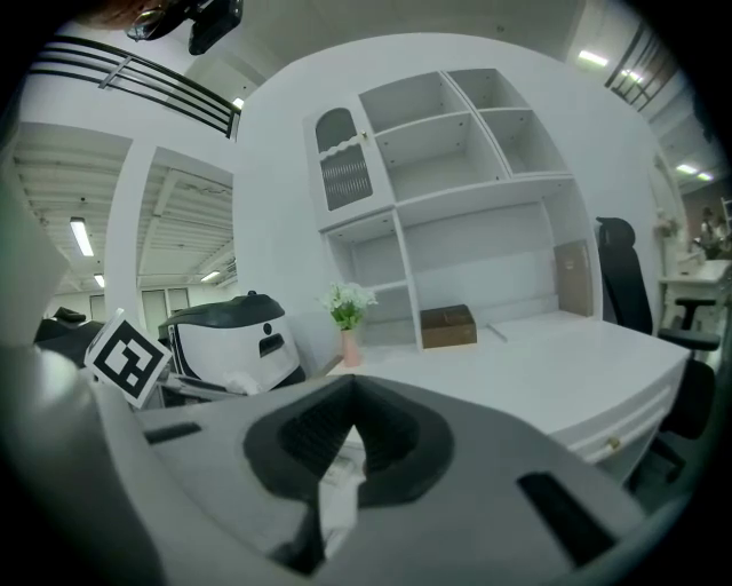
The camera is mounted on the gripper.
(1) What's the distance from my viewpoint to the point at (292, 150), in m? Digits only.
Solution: 0.92
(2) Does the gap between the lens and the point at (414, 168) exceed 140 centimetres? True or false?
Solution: false
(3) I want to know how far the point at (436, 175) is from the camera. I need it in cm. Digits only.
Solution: 66
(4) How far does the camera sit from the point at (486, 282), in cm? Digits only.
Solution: 64
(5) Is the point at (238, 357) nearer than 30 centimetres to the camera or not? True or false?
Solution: false
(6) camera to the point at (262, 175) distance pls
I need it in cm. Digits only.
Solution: 102
